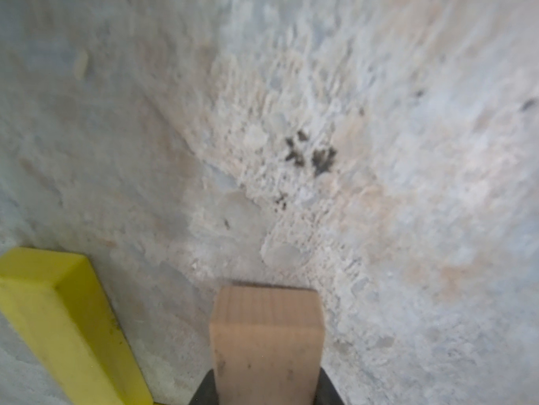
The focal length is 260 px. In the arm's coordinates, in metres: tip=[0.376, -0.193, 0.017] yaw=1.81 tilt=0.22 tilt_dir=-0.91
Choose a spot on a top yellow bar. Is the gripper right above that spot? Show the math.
Top yellow bar: at (42, 287)
Going straight down, the gripper lands at: (267, 376)
Offset right in the picture ≈ -0.062 m
Offset up in the picture ≈ 0.040 m
Picture right, in the arm's axes = (cos(yaw), sin(yaw)) = (cos(1.81), sin(1.81)) = (-0.237, 0.972)
Picture up, in the arm's axes = (-sin(yaw), cos(yaw)) = (-0.972, -0.237)
Move = offset right × picture right + offset up × picture up = -0.062 × (-0.237, 0.972) + 0.040 × (-0.972, -0.237) = (-0.024, -0.070) m
New position = tip + move = (0.376, -0.193) + (-0.024, -0.070) = (0.352, -0.263) m
Distance to move = √((-0.024)² + (-0.070)²) = 0.074 m
Lined up (within 0.02 m)? 0.074 ≥ 0.02, so no
